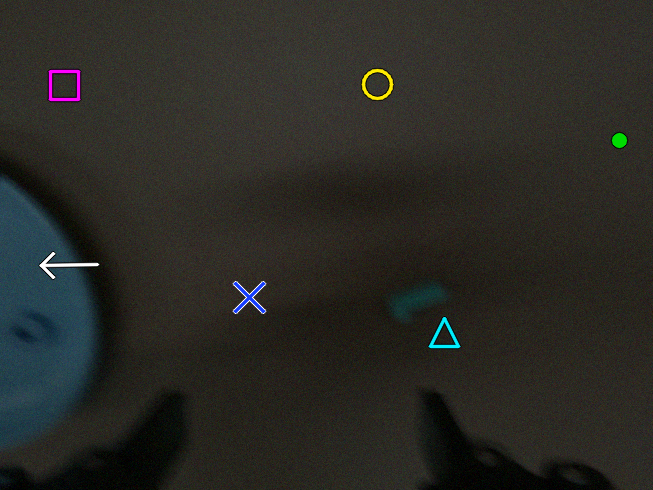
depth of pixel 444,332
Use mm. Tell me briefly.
Close to 248 mm.
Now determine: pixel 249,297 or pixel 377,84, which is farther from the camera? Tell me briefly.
Pixel 249,297 is the farther one.
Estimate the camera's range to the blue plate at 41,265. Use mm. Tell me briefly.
232 mm.
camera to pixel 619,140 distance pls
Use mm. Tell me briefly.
I'd estimate 214 mm.
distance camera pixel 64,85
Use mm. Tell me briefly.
Its depth is about 209 mm.
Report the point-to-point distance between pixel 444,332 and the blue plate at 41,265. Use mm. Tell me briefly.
My estimate is 247 mm.
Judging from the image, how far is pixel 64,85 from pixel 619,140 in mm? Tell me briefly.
Roughly 301 mm.
